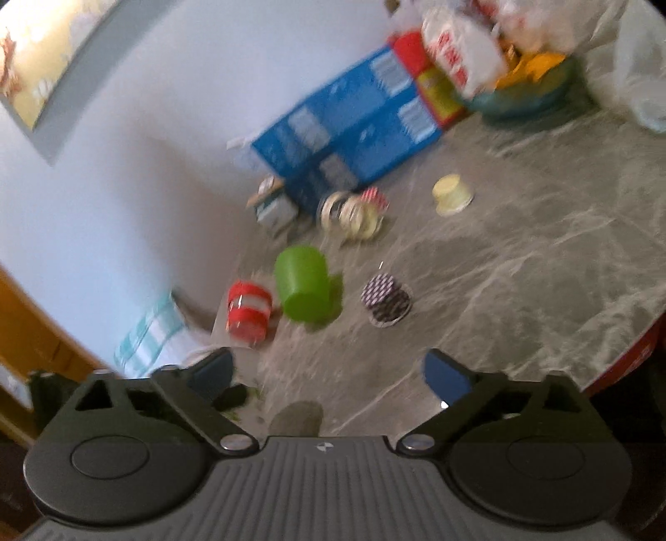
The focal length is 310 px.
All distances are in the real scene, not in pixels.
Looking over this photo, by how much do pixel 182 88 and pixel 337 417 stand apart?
81.1 centimetres

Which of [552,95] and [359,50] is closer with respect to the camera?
[552,95]

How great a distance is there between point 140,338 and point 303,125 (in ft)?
2.84

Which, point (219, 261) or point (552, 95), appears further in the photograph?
point (219, 261)

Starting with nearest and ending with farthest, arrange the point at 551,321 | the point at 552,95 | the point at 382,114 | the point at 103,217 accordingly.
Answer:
the point at 551,321 → the point at 552,95 → the point at 382,114 → the point at 103,217

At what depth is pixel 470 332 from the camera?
0.23 m

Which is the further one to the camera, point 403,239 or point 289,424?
point 403,239

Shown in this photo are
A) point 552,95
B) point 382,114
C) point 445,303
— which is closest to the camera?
point 445,303

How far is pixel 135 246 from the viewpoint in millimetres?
829

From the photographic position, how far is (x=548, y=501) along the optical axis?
0.104ft

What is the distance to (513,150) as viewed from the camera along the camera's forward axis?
1.121ft

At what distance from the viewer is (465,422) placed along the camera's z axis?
0.205ft

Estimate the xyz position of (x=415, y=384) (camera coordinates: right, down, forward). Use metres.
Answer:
(0.068, 0.084, 0.232)

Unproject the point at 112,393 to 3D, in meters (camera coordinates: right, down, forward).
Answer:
(-0.060, 0.031, 0.065)

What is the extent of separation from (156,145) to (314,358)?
731 millimetres

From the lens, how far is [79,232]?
0.76 metres

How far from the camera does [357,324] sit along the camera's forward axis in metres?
0.33

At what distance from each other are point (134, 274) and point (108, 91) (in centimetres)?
59.1

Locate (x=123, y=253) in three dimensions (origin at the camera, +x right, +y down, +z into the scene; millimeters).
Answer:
(-664, -85, 832)

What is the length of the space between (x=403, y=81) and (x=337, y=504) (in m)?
0.58

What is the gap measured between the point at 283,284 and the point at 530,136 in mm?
394

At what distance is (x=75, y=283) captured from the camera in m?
0.86

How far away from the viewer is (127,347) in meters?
0.94
